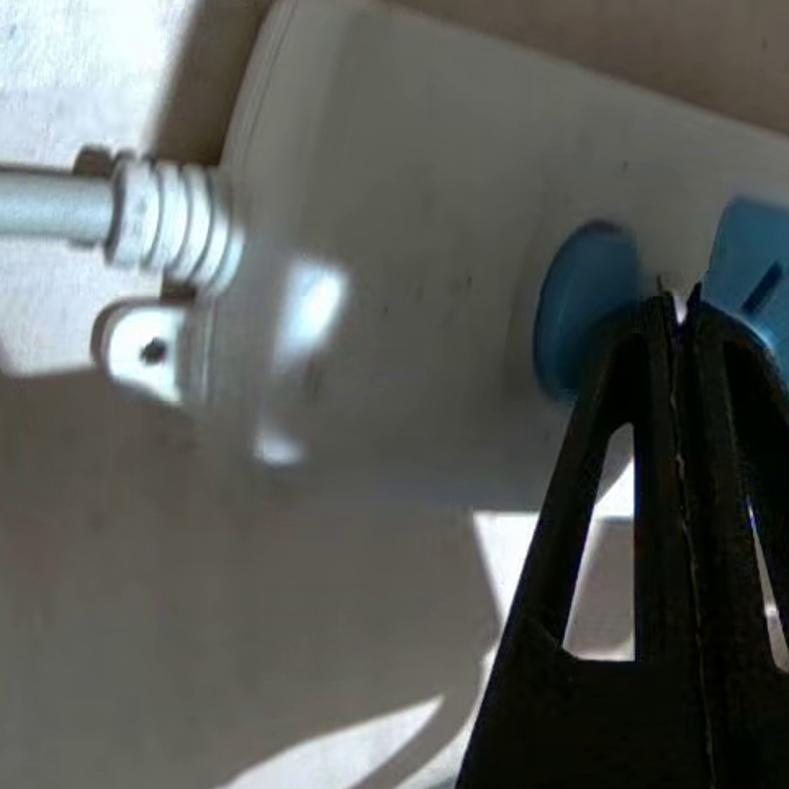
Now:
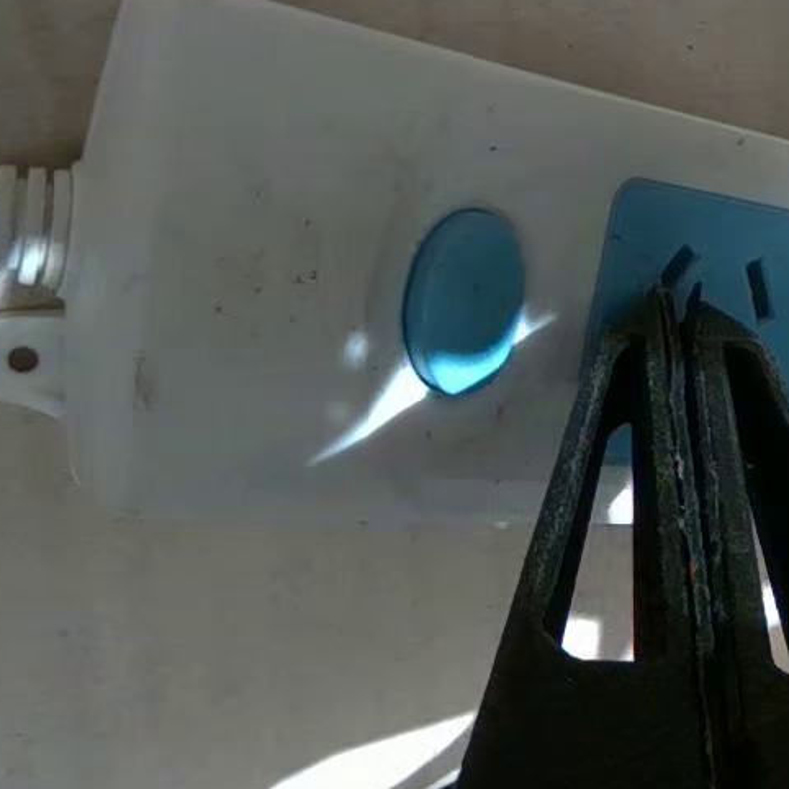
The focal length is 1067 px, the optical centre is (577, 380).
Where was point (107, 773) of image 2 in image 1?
[203, 744]
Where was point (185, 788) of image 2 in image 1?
[273, 757]
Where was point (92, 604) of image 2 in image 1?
[198, 582]
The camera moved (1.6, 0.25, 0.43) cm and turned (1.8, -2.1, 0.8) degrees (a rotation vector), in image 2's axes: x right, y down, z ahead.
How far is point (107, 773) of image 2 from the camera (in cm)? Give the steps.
Same point in image 1: (203, 744)
Lens distortion: small
With the camera's turn undone = (203, 744) rotated by (-1.8, 2.1, -0.8) degrees = (248, 782)
Shift in x = 248 - 107 = 141 px
Pixels from centre = 248 - 577 = -329 px
Depth = (focal length × move right - pixels from centre × move ahead) / shift = (1067 × 1.6 - (-329) × 0.43) / 141 = (1707.2 - (-141.47)) / 141 = 1848.67 / 141 = 13.1 cm
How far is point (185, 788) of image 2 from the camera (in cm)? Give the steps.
Same point in image 1: (273, 757)
Lens distortion: small
With the camera's turn undone = (273, 757) rotated by (-1.8, 2.1, -0.8) degrees = (317, 795)
Shift in x = 317 - 185 = 132 px
Pixels from centre = 317 - 577 = -260 px
Depth = (focal length × move right - pixels from centre × move ahead) / shift = (1067 × 1.6 - (-260) × 0.43) / 132 = (1707.2 - (-111.8)) / 132 = 1819 / 132 = 13.8 cm
